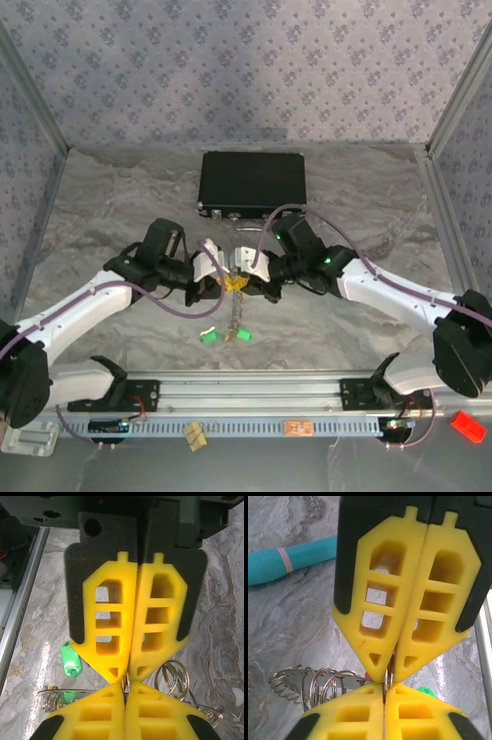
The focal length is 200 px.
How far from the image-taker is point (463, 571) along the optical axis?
0.063 m

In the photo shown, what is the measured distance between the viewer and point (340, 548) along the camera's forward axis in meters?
0.062

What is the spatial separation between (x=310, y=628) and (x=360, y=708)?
21.8 cm

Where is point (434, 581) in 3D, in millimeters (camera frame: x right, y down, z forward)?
(21, -12, 65)

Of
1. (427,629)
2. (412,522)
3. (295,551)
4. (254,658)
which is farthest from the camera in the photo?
(295,551)

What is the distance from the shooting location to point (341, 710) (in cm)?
7.0

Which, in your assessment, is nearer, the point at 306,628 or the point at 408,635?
the point at 408,635

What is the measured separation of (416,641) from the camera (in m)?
0.076

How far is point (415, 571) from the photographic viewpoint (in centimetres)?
6.4

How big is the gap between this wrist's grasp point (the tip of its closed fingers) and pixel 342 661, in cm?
16.6

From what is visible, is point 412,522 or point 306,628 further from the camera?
point 306,628

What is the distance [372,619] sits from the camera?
0.287 metres

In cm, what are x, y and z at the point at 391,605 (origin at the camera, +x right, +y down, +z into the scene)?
(0.8, -0.5, 7.4)

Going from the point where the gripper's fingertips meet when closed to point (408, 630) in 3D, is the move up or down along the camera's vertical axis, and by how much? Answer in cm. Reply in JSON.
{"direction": "up", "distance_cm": 3.1}

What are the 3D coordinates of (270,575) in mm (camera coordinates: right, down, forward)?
(-142, -60, 290)

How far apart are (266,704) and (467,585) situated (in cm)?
23.9

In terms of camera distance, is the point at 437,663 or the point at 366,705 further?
the point at 437,663

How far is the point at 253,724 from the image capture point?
21.2cm

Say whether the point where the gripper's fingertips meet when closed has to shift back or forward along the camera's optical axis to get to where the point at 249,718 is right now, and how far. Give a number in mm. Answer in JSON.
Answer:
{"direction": "forward", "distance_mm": 122}

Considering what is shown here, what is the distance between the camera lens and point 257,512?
0.399 metres

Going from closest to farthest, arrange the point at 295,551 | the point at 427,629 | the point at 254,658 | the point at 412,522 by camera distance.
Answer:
the point at 412,522 → the point at 427,629 → the point at 254,658 → the point at 295,551

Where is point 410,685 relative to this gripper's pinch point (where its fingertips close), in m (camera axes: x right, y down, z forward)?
(0.044, 0.047, 0.149)

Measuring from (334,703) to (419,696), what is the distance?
3.1 cm

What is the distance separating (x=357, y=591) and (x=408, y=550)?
2.1 centimetres

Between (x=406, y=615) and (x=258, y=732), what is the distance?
0.222 meters

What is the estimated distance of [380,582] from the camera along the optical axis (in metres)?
0.066

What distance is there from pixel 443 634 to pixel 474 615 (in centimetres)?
1.3
